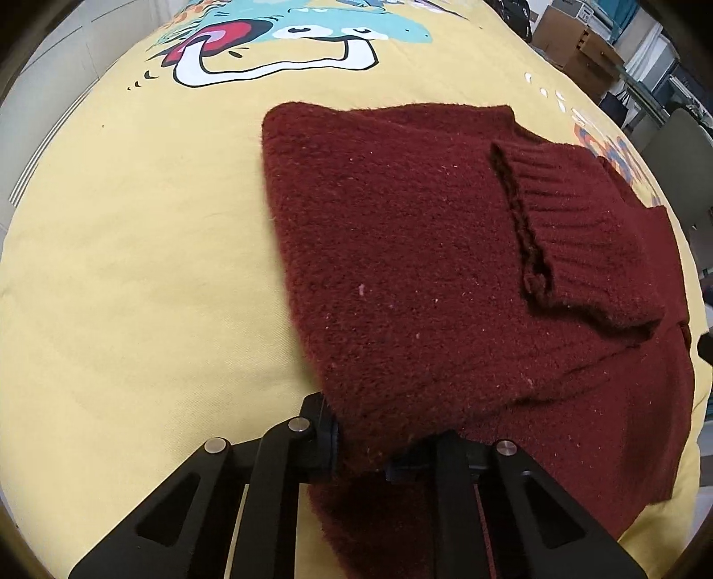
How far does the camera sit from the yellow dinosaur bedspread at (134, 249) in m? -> ~0.103m.
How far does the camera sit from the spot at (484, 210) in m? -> ~0.123m.
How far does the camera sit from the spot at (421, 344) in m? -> ~0.095m.
